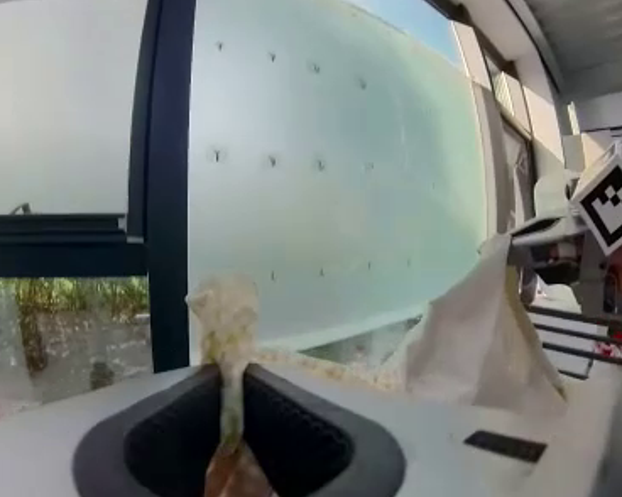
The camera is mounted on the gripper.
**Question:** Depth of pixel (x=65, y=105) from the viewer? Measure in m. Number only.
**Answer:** 0.390

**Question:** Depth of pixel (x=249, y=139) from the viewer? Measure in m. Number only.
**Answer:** 0.598

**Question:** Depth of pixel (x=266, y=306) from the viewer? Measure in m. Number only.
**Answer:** 0.658

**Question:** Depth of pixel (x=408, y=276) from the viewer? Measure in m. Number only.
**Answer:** 0.985

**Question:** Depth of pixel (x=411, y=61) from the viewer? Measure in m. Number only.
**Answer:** 0.990

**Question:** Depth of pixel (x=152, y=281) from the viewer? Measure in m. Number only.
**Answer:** 0.402

